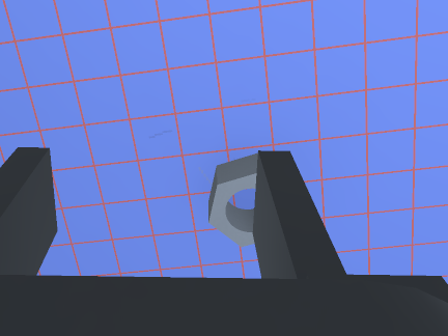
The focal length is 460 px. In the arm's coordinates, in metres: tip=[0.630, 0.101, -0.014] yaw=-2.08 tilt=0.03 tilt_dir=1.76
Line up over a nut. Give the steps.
Nut: at (221, 192)
Where the gripper would land: (165, 140)
Gap right in the image ≈ 0.014 m
Gap up in the image ≈ -0.009 m
Image right, in the arm's axes = (cos(yaw), sin(yaw)) = (cos(-2.08), sin(-2.08)) = (-0.487, -0.873)
Image up, in the arm's axes = (-sin(yaw), cos(yaw)) = (0.873, -0.487)
Move = gap right · image right + gap up · image up = 0.014 · (-0.487, -0.873) + (-0.009) · (0.873, -0.487) = (-0.015, -0.008) m
New position = tip + move = (0.630, 0.101) + (-0.015, -0.008) = (0.615, 0.093) m
Distance to move = √((-0.015)² + (-0.008)²) = 0.017 m
Lined up already (within 0.02 m)? 0.017 < 0.02, so yes
